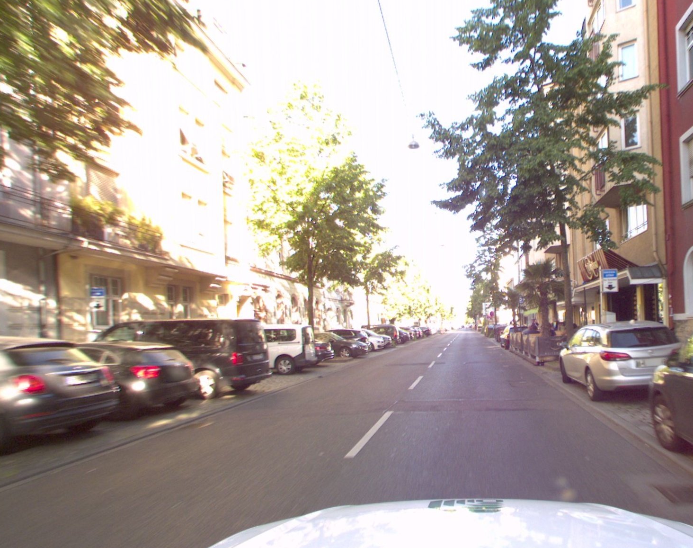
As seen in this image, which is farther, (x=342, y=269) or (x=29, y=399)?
(x=342, y=269)

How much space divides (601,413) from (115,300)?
58.5ft

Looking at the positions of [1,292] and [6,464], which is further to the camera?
[1,292]

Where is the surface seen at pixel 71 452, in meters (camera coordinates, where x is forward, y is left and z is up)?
(7.16, 3.60, -2.45)

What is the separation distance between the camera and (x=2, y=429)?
23.7 ft

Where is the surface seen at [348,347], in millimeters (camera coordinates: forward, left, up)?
(24830, -300, -3871)

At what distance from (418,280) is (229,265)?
39.8m

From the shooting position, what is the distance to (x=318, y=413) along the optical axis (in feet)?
27.8

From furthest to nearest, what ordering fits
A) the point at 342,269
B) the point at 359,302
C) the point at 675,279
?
the point at 359,302 > the point at 342,269 > the point at 675,279

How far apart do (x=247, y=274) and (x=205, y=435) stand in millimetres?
21557

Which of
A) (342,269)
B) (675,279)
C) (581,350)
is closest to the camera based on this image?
(581,350)

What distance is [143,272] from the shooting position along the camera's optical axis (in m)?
20.5

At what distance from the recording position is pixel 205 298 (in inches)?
962

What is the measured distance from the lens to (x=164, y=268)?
2039cm

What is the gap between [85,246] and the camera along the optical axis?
54.4 feet

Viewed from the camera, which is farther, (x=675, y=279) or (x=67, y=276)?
(x=67, y=276)

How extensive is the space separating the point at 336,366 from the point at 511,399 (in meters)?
11.8

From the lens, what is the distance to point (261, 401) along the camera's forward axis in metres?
10.9

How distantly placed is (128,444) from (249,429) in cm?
160

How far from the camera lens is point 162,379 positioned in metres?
9.76

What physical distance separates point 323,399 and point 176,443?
3.64 metres

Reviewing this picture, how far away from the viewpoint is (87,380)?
26.6ft

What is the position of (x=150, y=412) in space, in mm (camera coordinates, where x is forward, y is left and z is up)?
(10067, 3698, -2750)
